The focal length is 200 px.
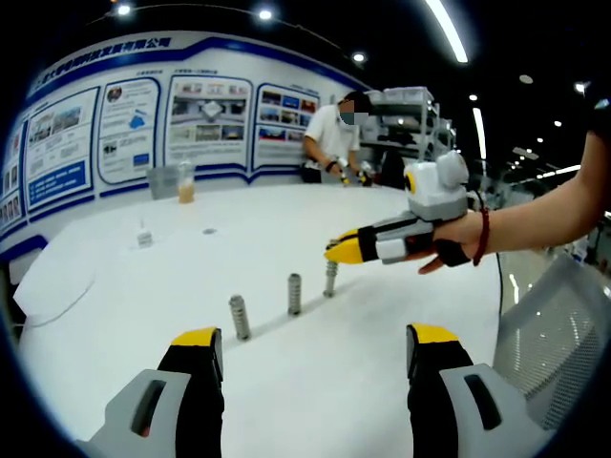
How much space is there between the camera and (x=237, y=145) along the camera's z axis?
2013 millimetres

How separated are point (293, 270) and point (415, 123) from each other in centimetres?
405.8

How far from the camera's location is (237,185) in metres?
2.211

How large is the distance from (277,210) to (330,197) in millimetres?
367

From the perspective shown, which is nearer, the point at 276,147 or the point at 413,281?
the point at 413,281

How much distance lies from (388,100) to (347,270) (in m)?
2.582

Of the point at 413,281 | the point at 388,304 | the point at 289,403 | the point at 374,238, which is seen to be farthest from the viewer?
the point at 413,281

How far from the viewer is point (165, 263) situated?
0.308 m

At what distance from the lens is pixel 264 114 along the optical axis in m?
2.061

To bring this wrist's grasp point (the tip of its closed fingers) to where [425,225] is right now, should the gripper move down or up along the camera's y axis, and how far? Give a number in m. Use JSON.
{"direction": "up", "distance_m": 0.067}

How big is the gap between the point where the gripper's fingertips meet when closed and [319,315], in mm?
136

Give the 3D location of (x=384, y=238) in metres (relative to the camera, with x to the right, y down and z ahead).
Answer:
(0.080, 0.005, 0.209)

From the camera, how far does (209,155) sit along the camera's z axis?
1.848 m

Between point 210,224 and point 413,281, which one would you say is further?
point 210,224

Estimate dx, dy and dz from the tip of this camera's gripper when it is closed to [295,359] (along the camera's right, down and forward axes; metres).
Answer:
(-0.019, 0.069, 0.062)

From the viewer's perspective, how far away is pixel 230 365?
0.158m

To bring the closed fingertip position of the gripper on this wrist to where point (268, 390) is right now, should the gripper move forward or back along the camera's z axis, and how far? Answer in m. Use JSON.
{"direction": "forward", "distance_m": 0.024}

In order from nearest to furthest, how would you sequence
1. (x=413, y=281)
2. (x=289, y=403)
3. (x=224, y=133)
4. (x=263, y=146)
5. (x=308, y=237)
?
(x=289, y=403), (x=413, y=281), (x=308, y=237), (x=224, y=133), (x=263, y=146)

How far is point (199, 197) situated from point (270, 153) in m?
1.701

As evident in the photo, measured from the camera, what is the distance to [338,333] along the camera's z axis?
0.215 meters

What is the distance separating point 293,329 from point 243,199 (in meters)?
0.704

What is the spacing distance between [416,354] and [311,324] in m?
0.172

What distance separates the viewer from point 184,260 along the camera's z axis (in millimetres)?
329

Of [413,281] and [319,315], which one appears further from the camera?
[413,281]

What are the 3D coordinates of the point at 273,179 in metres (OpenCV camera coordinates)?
(-0.473, -0.690, 2.497)

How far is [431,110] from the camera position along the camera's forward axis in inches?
71.76

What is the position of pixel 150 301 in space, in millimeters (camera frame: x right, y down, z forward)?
(-230, 98, 211)
